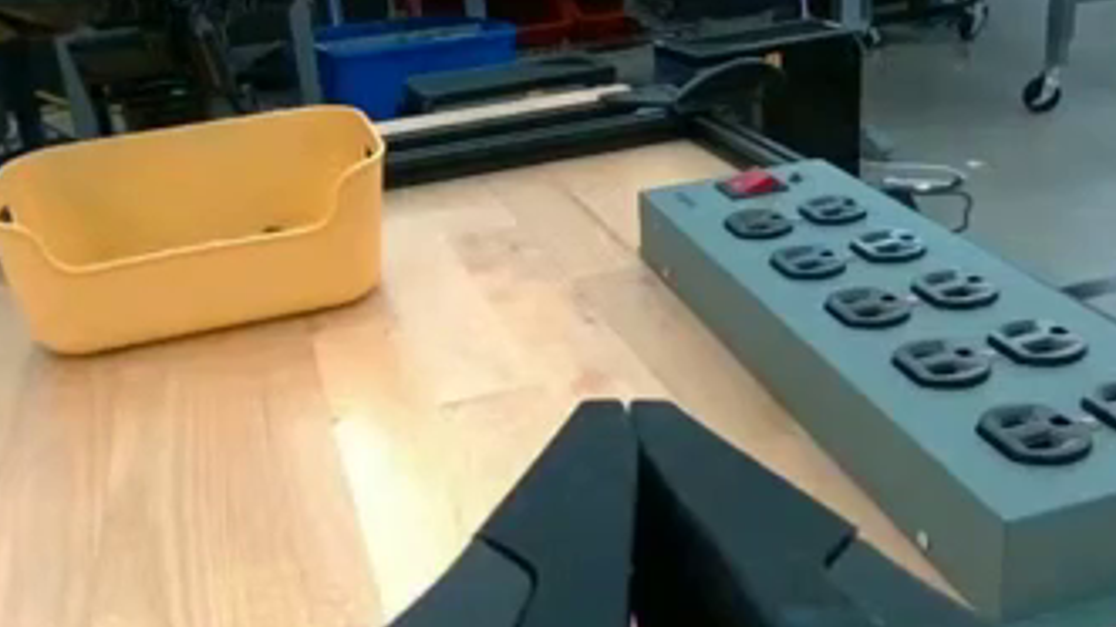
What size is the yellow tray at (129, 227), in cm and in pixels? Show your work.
Physical size ≈ 17.9 cm
Edge pixels: (1, 261), (377, 198)
Size in the image = √((377 − 1)² + (261 − 198)²) = 381 px
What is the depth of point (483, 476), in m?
0.417
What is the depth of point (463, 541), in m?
0.383
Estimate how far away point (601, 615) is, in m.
0.064
